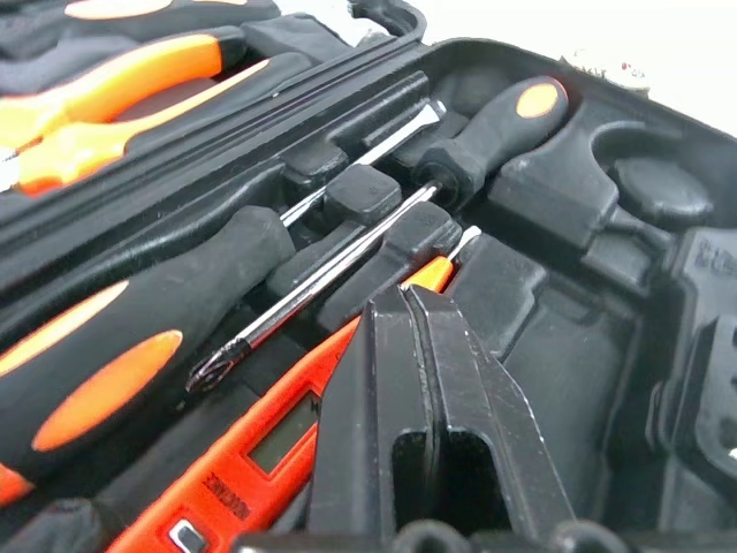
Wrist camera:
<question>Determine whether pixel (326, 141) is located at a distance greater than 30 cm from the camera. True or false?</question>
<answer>false</answer>
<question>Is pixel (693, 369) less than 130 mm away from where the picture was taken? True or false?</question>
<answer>true</answer>
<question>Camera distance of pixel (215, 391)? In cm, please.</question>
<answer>9.8 cm</answer>
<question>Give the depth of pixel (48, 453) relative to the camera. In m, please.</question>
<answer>0.081 m</answer>
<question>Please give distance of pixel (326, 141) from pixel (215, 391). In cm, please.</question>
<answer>8.1 cm</answer>
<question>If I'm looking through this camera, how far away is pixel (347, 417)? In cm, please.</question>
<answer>5.9 cm</answer>
